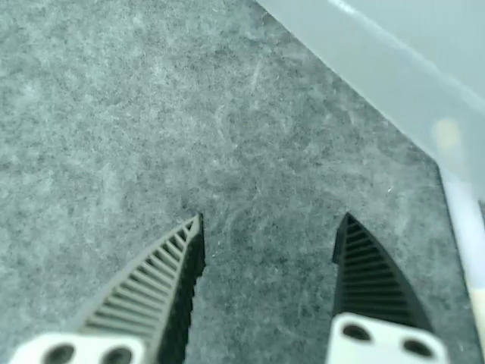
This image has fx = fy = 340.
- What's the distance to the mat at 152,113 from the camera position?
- 16.8 centimeters.
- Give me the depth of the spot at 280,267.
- 15.0 centimeters.
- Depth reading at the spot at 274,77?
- 17.8 centimeters.
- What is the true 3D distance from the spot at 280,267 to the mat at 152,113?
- 9.5 centimeters.
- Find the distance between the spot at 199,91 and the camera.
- 17.3 centimeters.
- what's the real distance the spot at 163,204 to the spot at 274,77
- 8.7 centimeters.
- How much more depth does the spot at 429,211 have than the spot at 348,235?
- 2.8 centimeters.
